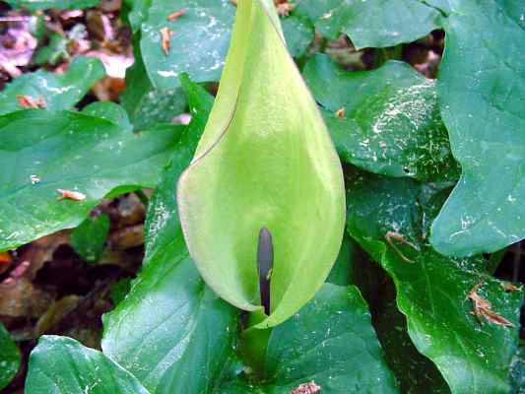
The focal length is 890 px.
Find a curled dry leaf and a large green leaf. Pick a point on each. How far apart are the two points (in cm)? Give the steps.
Curled dry leaf: pixel (486, 308), depth ≈ 40.2 cm
Large green leaf: pixel (384, 119), depth ≈ 43.4 cm
Gap in the image plane ≈ 9.8 cm
Depth gap = 43.4 − 40.2 = 3.2 cm
Straight-line distance = √(gap in the image plane² + depth gap²) = √(9.8² + 3.2²) = 10.3 cm
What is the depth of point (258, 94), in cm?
33.0
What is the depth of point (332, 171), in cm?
31.6
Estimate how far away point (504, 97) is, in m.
0.398
